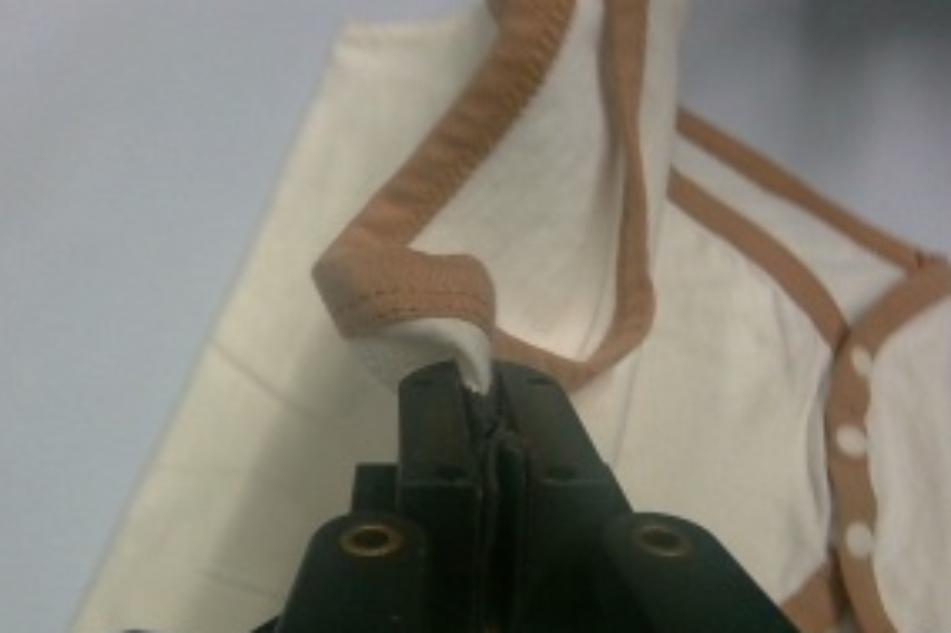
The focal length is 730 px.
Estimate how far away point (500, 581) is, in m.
0.085
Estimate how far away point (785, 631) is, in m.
0.060
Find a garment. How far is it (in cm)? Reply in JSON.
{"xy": [761, 396], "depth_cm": 21.4}
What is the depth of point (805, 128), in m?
0.263
